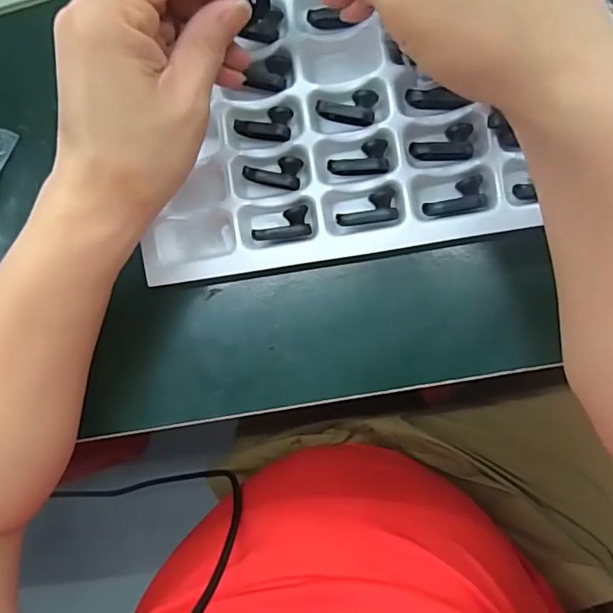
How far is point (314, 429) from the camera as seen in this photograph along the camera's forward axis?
1.720 feet

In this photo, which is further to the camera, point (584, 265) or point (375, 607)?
point (375, 607)

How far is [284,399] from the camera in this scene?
315 mm

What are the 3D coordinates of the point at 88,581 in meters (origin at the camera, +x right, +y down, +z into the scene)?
(-0.451, 0.568, 1.052)

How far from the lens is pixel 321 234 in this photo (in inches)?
11.86

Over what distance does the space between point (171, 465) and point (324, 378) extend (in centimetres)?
92.2

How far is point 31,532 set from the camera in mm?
979

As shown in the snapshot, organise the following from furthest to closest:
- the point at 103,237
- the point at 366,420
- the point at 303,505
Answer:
the point at 366,420, the point at 303,505, the point at 103,237

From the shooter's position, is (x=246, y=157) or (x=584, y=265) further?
(x=246, y=157)

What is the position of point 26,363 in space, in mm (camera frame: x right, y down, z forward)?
(-148, 30, 271)

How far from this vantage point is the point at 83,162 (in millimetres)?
237

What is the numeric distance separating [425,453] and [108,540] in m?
0.872

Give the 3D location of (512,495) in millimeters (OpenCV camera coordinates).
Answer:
(180, 165, 445)

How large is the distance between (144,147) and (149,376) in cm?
15.7

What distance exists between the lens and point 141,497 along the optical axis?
1119 mm

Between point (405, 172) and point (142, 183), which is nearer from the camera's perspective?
point (142, 183)

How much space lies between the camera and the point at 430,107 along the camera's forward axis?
0.980 feet

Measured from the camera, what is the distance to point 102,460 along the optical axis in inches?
40.63

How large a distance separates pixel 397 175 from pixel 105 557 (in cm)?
109.2

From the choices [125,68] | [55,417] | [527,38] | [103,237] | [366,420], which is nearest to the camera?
[527,38]

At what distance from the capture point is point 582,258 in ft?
0.754

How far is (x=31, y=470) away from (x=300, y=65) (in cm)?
28.4

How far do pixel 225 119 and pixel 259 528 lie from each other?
274 millimetres
